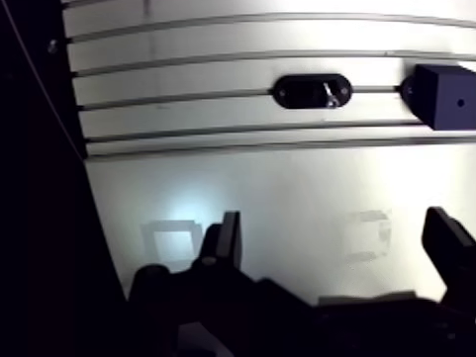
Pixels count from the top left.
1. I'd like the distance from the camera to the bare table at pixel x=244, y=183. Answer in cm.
Roughly 54.3 cm.
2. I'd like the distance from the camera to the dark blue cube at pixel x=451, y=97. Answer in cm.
Roughly 43.3 cm.
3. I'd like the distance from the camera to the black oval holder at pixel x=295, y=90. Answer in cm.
Roughly 48.0 cm.
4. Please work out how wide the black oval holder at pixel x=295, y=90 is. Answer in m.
It measures about 0.046 m.
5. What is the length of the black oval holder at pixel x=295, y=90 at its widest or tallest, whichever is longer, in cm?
It comes to about 11.0 cm.
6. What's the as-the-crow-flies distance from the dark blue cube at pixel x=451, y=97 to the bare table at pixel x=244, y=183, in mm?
It's about 307 mm.
